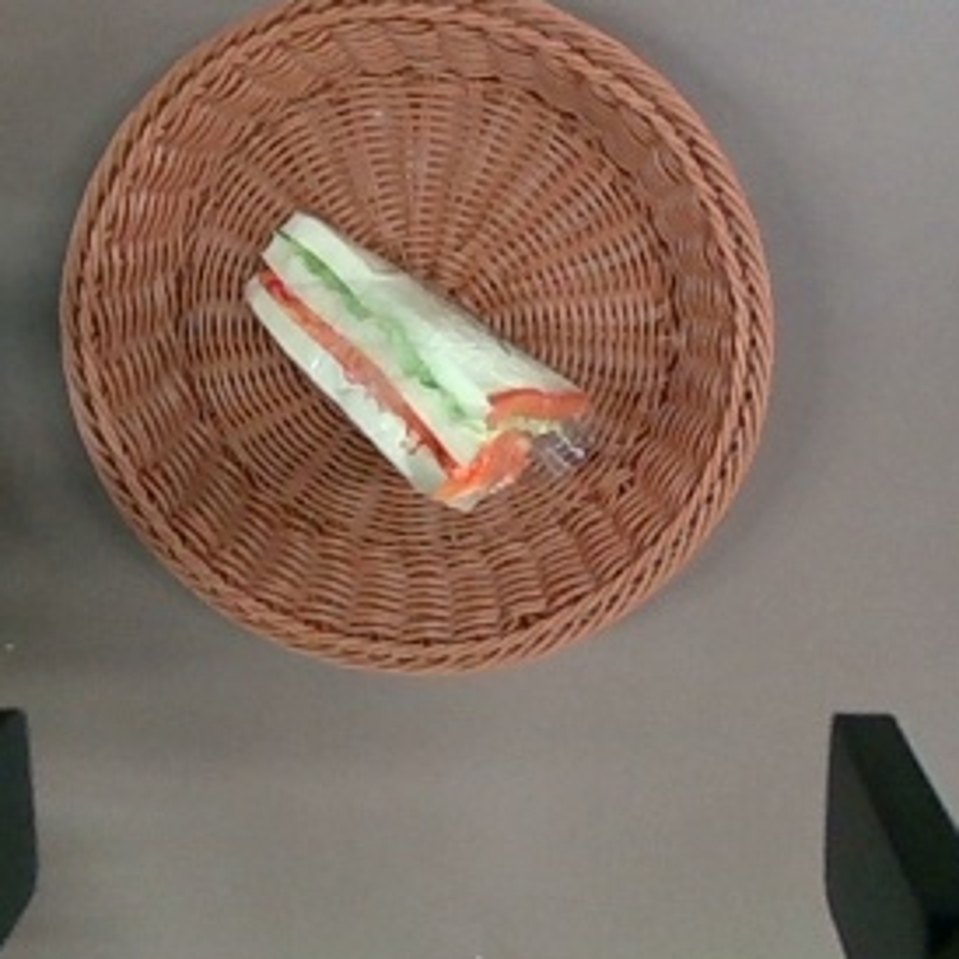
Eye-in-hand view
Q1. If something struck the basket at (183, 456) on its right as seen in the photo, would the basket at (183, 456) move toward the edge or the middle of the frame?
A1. the edge

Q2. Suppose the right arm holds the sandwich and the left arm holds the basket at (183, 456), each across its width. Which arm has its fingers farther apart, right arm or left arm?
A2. left arm

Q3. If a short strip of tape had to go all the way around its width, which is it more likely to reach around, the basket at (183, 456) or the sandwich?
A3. the sandwich

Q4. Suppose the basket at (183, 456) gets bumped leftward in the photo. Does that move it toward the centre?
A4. no

